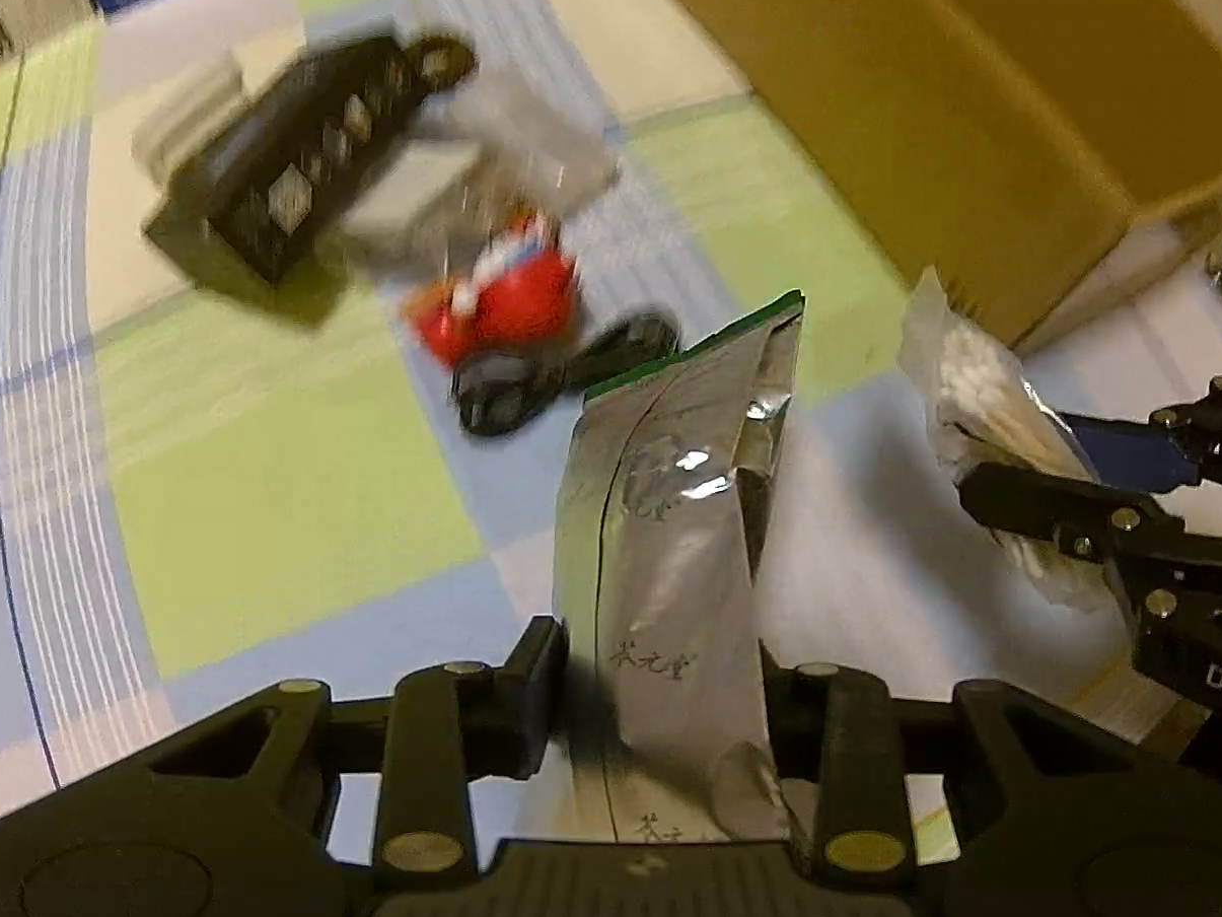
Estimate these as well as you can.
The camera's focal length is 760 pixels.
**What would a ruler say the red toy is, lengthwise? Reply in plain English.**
The estimate for the length of the red toy is 6.5 centimeters.

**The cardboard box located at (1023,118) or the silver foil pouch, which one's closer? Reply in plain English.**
Between the silver foil pouch and the cardboard box located at (1023,118), the one that comes first in depth is the silver foil pouch.

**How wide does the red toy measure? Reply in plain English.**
For the red toy, the width is 3.9 centimeters.

